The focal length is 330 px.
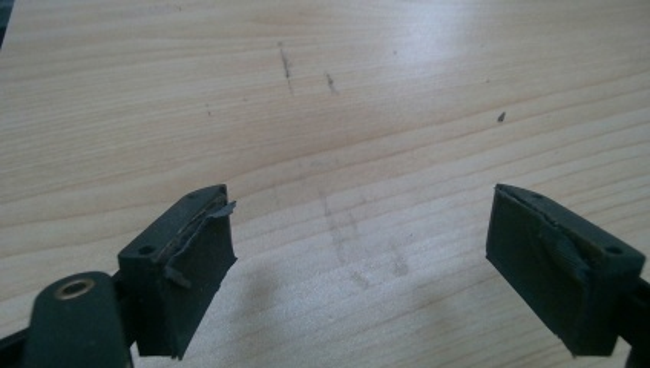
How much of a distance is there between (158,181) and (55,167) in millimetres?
47

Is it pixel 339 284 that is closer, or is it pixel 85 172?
pixel 339 284

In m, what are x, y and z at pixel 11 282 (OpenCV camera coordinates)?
(-0.114, 0.036, 0.121)

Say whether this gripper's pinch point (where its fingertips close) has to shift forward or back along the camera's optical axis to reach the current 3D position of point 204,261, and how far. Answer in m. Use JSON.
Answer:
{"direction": "back", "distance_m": 0.033}

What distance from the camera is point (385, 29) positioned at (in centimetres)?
19.9

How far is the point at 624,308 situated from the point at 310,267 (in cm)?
8.9

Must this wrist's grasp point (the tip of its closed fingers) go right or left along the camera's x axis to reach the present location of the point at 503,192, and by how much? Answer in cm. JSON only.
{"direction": "right", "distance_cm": 3.9}

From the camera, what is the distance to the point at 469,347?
4.45 inches

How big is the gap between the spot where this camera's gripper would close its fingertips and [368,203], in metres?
0.028

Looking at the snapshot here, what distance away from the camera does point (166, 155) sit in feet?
0.490

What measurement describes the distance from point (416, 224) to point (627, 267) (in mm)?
76

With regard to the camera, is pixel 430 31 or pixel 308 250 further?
pixel 430 31

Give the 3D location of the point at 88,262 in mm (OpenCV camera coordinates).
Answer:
(-90, 30, 124)

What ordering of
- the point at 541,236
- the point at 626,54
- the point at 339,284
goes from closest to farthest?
the point at 541,236, the point at 339,284, the point at 626,54

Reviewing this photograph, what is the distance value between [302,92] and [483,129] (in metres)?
0.092

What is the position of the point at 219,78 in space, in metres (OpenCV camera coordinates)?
(-0.055, -0.055, 0.174)

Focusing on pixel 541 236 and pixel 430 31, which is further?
pixel 430 31

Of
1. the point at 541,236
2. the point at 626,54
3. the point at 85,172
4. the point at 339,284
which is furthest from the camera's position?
the point at 626,54

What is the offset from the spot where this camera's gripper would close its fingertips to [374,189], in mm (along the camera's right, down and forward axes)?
(12, -5, 30)

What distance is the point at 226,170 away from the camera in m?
0.146

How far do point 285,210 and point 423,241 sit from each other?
0.057 meters

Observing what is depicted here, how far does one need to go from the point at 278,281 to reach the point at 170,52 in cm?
14.3

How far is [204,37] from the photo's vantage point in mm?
192

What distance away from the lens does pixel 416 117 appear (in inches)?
6.49

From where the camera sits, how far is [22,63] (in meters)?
0.177

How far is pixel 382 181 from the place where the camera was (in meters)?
0.145

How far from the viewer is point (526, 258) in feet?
0.268
